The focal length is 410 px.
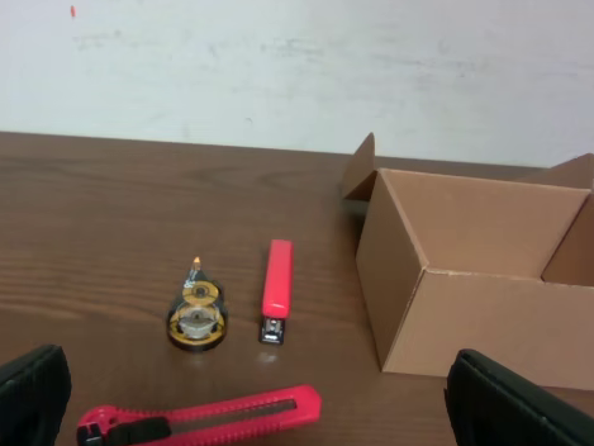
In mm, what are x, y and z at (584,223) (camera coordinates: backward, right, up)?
(-382, 250, -1)

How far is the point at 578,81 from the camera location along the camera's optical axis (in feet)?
2.00

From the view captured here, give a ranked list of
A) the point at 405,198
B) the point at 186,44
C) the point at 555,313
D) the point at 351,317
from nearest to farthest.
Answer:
the point at 555,313
the point at 351,317
the point at 405,198
the point at 186,44

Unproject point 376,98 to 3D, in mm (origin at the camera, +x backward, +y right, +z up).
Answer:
(-591, 110, 175)

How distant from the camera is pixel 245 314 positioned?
1.090 feet

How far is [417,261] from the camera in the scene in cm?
26.1

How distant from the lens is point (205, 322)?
0.30m

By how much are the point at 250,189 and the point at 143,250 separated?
0.17m

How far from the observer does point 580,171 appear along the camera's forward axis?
1.346ft

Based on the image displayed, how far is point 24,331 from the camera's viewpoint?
0.929 feet

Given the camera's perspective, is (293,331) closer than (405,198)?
Yes

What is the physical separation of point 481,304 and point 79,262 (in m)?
0.32

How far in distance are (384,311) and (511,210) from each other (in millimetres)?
162

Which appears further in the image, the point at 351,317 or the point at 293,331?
the point at 351,317

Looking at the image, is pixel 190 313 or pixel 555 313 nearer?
pixel 555 313

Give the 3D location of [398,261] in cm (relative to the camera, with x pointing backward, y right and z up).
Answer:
(-29.4, 6.9, -2.7)

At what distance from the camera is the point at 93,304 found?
314 millimetres

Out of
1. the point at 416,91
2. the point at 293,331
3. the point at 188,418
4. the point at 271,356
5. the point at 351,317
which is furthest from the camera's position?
the point at 416,91

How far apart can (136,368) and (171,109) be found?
0.40 m

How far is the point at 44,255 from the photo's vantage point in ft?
1.16

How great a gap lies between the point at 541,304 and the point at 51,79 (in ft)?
1.96

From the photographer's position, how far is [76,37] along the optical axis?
0.50 meters

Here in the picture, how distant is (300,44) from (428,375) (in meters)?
0.42
